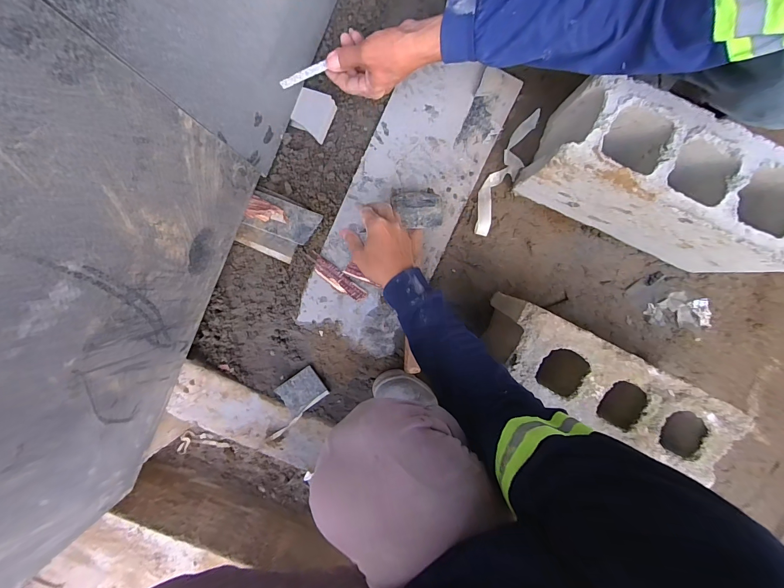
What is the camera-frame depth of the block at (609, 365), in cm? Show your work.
Edges: (488, 326), (730, 449)
True size parallel to the image plane ≈ 48.5 cm
Size in pixels = √((730 − 488)² + (449 − 326)²) = 271 px
Focal length ≈ 340 px
Depth = focal length × true size ÷ size in pixels = 340 × 48.5 ÷ 271 = 60.8 cm
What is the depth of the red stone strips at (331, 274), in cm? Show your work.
Edges: (304, 250), (362, 299)
True size parallel to the image plane ≈ 14.8 cm
Size in pixels = √((362 − 304)² + (299 − 250)²) = 76 px
Depth = focal length × true size ÷ size in pixels = 340 × 14.8 ÷ 76 = 66.2 cm
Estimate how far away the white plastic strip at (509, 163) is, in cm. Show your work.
Edges: (540, 109), (473, 233)
True size parallel to the image plane ≈ 27.1 cm
Size in pixels = √((540 − 473)² + (233 − 109)²) = 141 px
Depth = focal length × true size ÷ size in pixels = 340 × 27.1 ÷ 141 = 65.3 cm
